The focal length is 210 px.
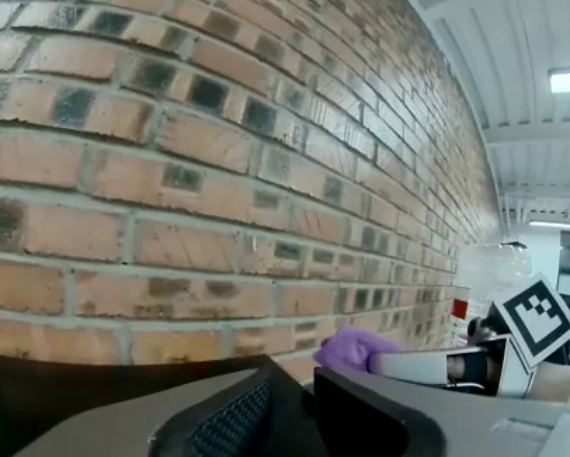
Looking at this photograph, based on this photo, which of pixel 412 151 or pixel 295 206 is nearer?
pixel 295 206

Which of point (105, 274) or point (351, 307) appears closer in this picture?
point (105, 274)

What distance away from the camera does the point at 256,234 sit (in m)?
0.268

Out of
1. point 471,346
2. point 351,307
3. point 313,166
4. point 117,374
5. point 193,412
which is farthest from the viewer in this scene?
point 351,307

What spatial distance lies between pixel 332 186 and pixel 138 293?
0.308m

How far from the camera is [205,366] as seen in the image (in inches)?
8.05

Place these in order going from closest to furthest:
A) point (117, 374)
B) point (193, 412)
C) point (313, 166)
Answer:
point (193, 412), point (117, 374), point (313, 166)

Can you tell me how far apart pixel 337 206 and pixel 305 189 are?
0.238 ft

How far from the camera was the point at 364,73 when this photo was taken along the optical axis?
0.408m

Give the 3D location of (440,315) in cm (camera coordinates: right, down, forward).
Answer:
(65.6, 35.1, 72.3)

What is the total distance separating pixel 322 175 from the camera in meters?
0.332

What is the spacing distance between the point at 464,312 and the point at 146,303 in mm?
776

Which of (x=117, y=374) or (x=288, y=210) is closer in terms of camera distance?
(x=117, y=374)

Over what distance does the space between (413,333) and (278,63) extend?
0.773 m

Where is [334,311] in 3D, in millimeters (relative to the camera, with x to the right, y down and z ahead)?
(89, 146, 351)

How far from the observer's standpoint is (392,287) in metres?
0.464

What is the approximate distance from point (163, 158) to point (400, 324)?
2.089ft

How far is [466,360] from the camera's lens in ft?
0.396

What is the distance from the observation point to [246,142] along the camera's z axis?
0.262 metres

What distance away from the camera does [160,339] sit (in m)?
0.199

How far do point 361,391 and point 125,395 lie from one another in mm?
200

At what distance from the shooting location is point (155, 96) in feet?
0.656

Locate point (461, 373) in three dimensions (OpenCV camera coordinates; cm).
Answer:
(14.6, 11.5, 11.9)
